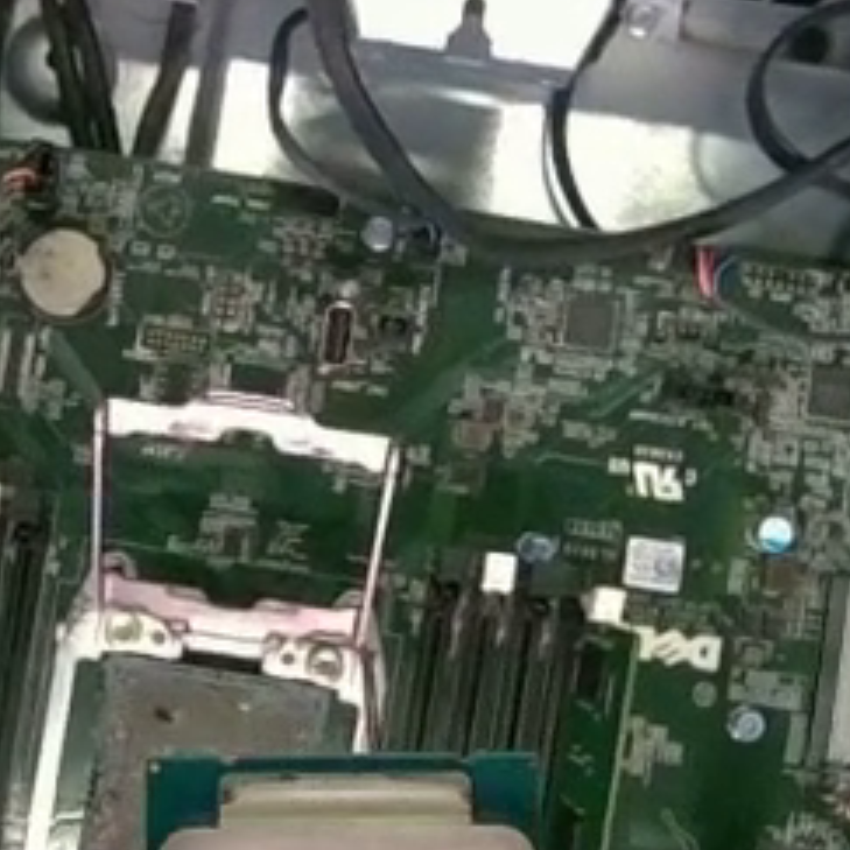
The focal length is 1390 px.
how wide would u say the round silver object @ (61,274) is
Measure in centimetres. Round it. 2 cm
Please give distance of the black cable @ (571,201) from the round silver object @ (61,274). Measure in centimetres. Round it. 12 cm
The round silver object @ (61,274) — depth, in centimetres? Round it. 32 cm
